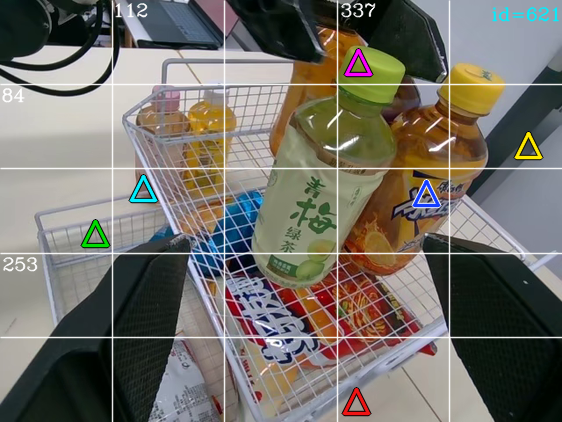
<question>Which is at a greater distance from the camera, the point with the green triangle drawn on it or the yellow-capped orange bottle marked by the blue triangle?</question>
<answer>point with the green triangle drawn on it</answer>
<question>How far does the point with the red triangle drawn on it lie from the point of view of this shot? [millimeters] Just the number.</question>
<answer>349</answer>
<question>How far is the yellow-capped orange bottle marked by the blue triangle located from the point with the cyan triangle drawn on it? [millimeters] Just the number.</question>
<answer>342</answer>
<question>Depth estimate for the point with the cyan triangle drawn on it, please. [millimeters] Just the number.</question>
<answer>425</answer>
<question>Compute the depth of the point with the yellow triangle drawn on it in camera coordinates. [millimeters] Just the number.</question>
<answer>700</answer>
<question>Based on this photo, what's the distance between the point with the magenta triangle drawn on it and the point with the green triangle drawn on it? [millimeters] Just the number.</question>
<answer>330</answer>
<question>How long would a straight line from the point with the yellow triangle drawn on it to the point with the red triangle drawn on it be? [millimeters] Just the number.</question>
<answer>647</answer>
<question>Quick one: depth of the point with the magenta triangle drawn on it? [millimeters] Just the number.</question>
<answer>152</answer>
